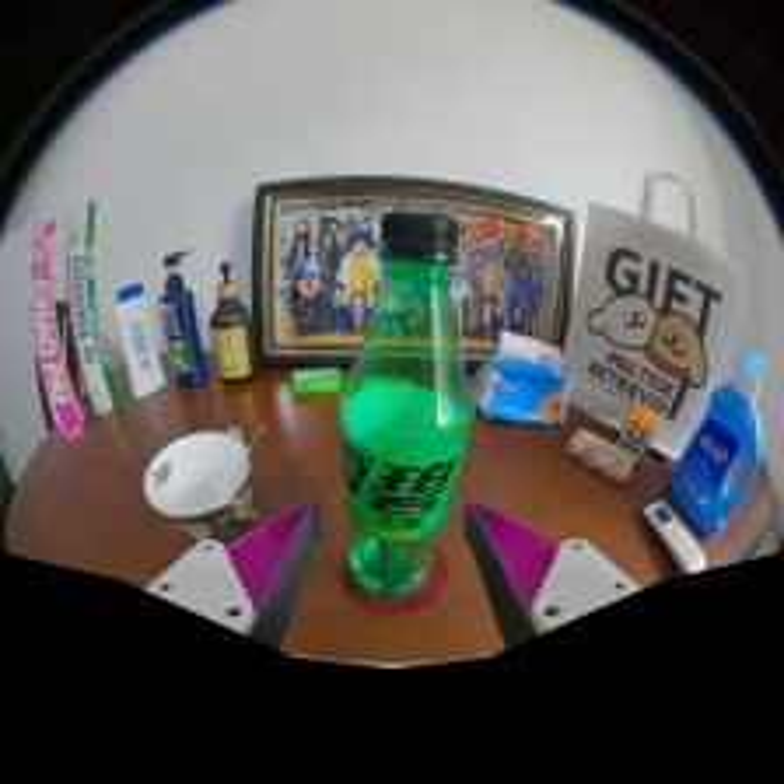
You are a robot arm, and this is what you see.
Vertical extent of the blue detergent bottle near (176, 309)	18.5 centimetres
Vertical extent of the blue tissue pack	8.0 centimetres
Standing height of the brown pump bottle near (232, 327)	15.7 centimetres
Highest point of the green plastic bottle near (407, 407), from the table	24.6 centimetres
